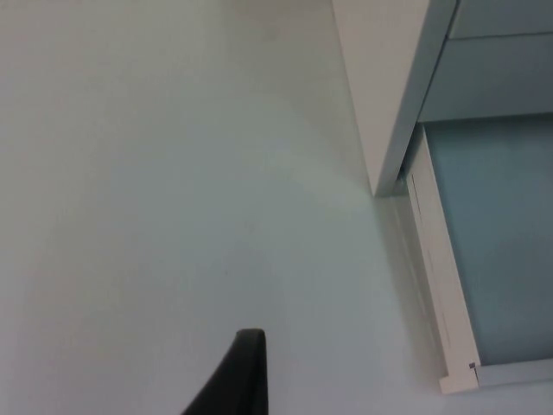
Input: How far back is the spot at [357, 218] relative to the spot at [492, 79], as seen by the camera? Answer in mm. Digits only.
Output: 106
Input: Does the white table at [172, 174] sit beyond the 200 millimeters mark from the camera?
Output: yes
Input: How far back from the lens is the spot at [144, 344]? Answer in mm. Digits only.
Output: 395
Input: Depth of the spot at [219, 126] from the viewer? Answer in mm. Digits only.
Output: 496
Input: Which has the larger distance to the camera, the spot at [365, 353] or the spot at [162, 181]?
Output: spot at [162, 181]
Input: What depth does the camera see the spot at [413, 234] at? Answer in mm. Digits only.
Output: 439
